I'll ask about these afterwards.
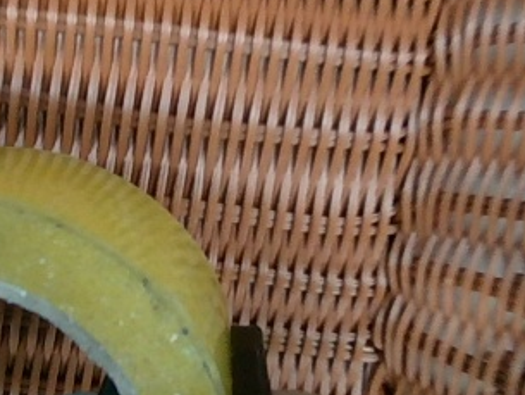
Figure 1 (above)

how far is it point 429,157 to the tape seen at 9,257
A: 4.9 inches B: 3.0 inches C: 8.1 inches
A

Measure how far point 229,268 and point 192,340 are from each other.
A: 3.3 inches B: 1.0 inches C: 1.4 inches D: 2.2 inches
A

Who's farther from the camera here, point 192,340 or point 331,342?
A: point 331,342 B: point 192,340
A

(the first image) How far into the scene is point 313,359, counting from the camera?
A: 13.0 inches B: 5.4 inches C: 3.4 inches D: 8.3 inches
D

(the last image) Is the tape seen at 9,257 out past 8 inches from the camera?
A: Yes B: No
B

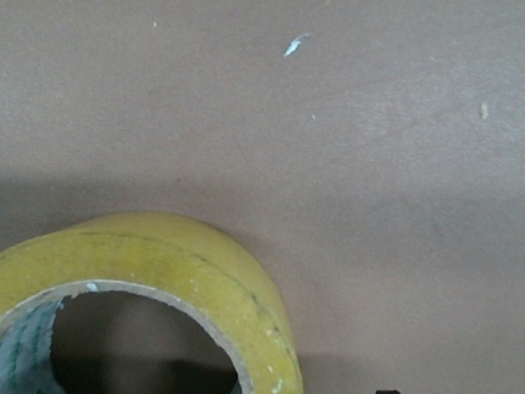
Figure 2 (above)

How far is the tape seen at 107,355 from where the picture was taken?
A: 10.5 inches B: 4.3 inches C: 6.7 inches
C

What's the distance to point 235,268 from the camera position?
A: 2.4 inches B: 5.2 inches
B

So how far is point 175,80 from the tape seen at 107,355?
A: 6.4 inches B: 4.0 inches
B

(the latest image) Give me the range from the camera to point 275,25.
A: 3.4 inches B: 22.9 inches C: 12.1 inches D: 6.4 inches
D

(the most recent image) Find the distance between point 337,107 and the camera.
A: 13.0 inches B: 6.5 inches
B

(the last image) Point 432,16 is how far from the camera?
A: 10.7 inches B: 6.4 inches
B

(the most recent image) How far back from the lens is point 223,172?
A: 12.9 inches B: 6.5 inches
B

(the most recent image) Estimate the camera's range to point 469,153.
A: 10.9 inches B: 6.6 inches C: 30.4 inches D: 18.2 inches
B

